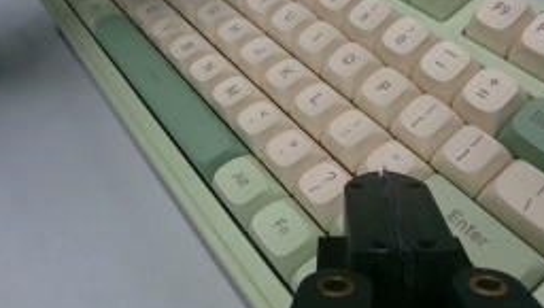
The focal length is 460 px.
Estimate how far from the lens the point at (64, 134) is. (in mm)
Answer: 239mm
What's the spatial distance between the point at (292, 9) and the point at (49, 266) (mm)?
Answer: 140mm
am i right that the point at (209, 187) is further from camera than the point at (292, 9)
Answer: no
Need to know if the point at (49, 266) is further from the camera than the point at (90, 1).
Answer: no
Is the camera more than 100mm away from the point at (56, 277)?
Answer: yes
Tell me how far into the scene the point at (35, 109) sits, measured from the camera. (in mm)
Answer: 258mm
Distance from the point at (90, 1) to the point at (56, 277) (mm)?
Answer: 137mm
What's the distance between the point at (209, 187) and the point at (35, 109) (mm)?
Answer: 142mm
